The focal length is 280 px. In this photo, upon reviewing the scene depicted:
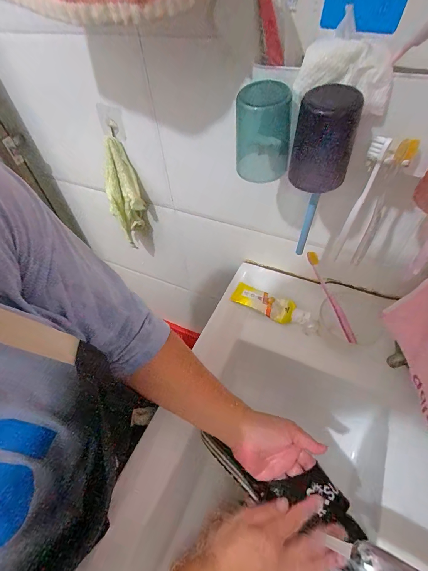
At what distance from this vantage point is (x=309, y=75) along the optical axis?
293 millimetres

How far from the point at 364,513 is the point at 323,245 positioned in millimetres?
437

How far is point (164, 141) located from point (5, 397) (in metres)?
0.480

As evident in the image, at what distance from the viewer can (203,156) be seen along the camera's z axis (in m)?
0.499

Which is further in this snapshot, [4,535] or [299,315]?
[299,315]

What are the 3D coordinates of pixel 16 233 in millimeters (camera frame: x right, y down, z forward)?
(-147, -38, 209)

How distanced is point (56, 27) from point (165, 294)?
658mm

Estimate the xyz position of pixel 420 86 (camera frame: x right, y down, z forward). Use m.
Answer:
(0.193, -0.186, 0.261)

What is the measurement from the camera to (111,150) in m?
0.555

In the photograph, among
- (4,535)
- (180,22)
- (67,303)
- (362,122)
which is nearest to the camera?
(4,535)

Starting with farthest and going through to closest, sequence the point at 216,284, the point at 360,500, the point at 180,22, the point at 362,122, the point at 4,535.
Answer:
the point at 216,284 → the point at 360,500 → the point at 180,22 → the point at 362,122 → the point at 4,535

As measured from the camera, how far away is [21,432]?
20.5 cm

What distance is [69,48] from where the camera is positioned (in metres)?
0.480

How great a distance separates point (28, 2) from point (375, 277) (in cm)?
62.2

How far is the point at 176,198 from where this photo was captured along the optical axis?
616 millimetres

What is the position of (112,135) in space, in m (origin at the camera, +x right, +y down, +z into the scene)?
(-0.201, -0.298, 0.556)

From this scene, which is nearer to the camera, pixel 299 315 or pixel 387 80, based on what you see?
pixel 387 80

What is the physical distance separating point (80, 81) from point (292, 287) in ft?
1.851

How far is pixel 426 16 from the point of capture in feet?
0.761

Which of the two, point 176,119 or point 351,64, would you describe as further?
point 176,119

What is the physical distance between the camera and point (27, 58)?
20.97 inches

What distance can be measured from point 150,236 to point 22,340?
56.2 centimetres

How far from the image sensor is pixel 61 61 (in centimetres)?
50.4
